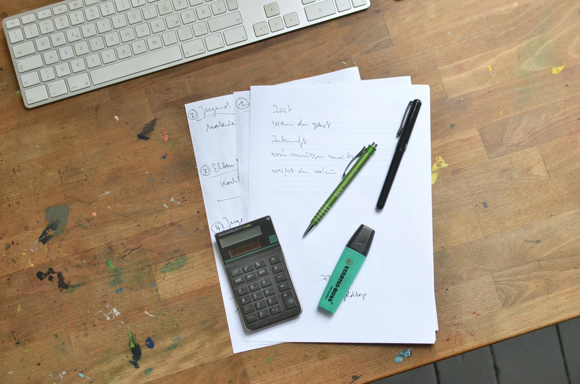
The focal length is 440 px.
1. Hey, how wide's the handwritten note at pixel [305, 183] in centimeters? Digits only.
21.0
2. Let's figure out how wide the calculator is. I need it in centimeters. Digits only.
6.8
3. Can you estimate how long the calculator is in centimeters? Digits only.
11.6
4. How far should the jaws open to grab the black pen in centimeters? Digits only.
1.1
